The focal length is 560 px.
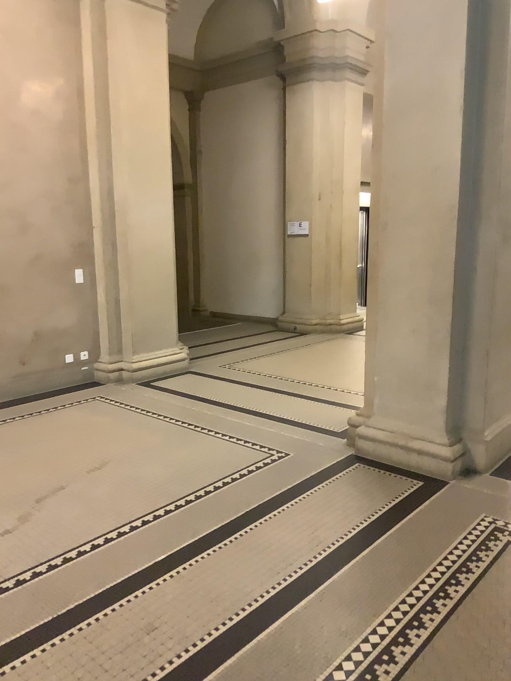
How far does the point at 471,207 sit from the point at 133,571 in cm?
289

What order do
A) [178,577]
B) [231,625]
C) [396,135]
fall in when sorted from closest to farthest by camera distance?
[231,625], [178,577], [396,135]

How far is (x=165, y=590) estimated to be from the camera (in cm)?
250

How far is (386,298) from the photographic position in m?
3.86

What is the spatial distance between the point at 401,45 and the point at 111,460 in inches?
132

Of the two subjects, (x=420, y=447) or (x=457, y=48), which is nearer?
(x=457, y=48)

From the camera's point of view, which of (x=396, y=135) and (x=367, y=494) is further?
(x=396, y=135)

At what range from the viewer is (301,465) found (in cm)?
387

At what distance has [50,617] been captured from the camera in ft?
7.61

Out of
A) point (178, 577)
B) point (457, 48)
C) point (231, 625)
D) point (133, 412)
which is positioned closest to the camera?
point (231, 625)

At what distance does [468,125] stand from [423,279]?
980 millimetres

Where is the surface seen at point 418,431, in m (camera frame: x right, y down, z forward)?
(1.11, 0.66, 3.82)

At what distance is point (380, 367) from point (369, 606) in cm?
186

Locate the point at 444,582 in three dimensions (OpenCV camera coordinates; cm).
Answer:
(85, 111, 251)

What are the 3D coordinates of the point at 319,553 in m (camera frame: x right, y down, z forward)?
(0.32, 1.08, 2.76)

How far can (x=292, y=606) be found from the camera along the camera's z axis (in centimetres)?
237

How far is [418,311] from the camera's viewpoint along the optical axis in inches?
147

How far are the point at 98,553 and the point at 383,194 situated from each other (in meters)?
2.78

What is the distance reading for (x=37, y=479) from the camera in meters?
3.66

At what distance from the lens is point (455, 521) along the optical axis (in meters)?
3.06

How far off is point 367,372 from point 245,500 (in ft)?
4.20

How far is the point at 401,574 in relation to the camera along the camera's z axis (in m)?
2.58
